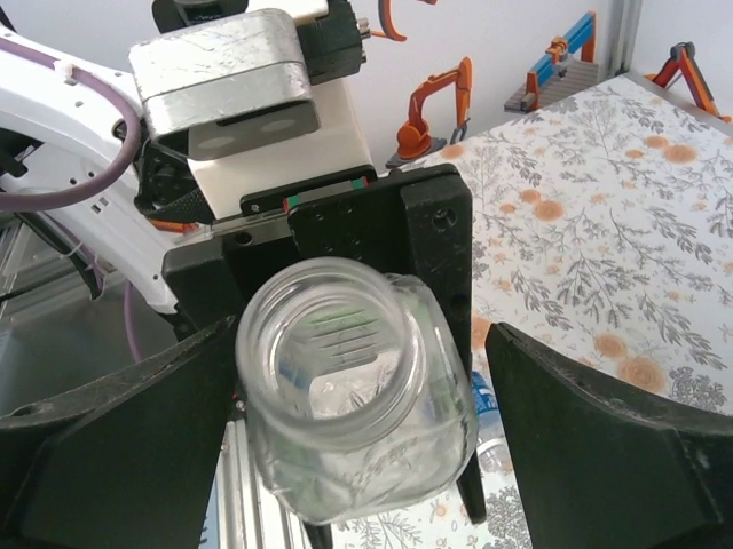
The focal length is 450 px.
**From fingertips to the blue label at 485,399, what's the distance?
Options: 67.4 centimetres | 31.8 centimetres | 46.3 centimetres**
31.8 centimetres

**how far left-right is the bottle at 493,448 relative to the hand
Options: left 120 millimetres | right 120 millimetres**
right 120 millimetres

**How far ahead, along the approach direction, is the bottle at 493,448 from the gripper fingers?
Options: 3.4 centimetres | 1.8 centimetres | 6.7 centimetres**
6.7 centimetres

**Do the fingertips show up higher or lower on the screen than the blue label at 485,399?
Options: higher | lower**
higher

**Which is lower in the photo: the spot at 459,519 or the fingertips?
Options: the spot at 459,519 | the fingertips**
the spot at 459,519

